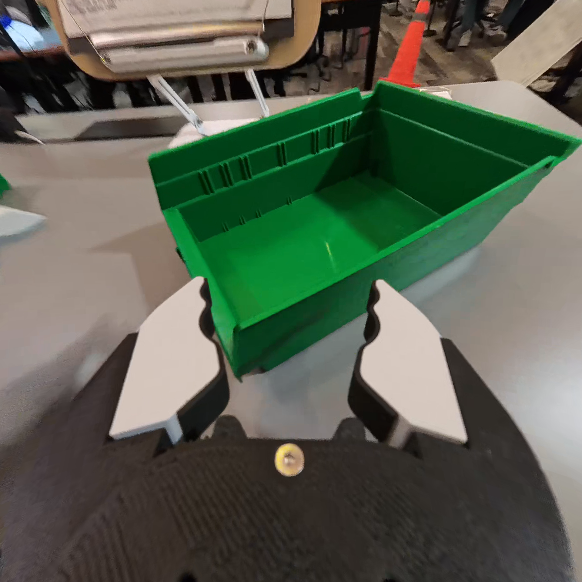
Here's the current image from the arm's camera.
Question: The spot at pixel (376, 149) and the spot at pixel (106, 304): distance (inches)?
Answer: Close to 14.8 inches.

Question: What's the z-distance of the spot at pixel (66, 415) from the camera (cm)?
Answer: I'd say 6.1 centimetres.

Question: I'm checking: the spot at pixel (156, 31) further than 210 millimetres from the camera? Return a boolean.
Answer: true

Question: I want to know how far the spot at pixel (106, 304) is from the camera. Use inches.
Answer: 10.1 inches.

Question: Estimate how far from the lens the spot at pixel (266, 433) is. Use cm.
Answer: Roughly 17.6 centimetres.

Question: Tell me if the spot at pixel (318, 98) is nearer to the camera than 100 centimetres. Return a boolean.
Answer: true

